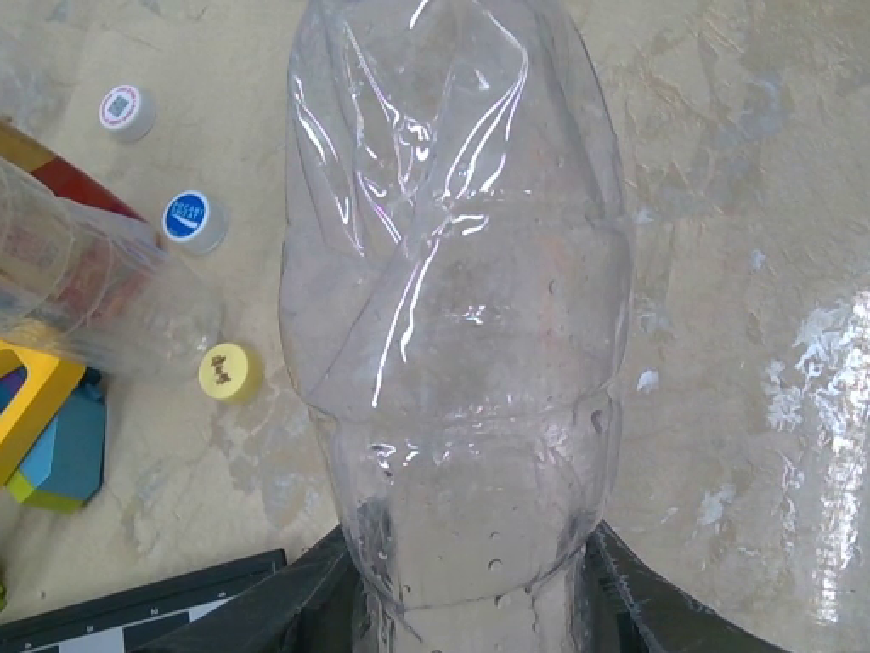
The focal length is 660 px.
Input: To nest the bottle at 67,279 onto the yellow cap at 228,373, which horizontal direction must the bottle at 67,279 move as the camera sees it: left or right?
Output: right
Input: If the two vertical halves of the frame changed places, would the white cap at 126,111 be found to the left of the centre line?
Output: no
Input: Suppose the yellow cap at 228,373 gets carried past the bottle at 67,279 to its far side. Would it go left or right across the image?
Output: left
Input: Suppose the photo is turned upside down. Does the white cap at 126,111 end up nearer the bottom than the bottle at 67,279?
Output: yes
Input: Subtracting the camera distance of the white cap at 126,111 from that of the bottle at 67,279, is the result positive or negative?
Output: negative
